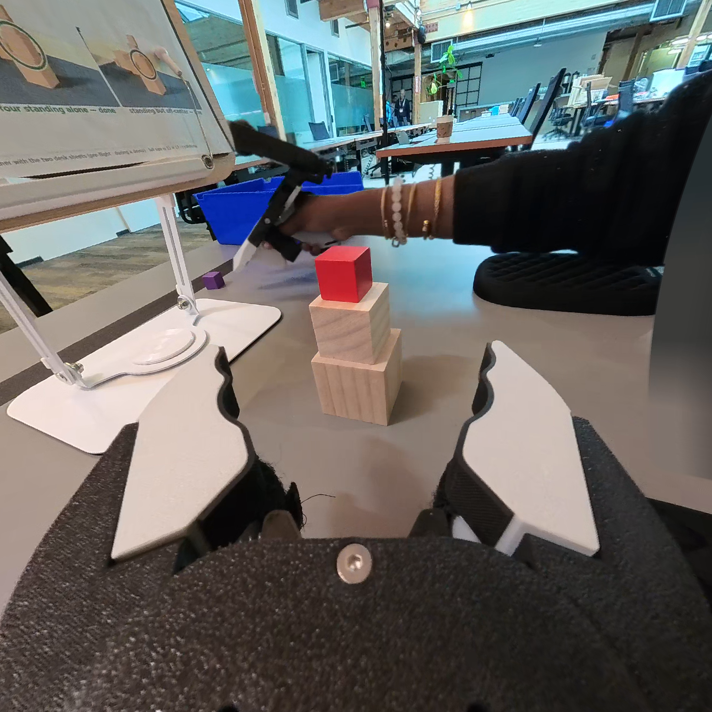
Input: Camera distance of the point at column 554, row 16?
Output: 483.1 cm
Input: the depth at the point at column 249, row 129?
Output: 34.5 cm
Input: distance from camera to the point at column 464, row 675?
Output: 3.9 cm
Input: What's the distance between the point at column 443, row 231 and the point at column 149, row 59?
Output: 31.8 cm
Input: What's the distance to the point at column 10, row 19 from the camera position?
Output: 18.2 cm
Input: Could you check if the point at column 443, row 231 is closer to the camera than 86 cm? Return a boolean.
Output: true
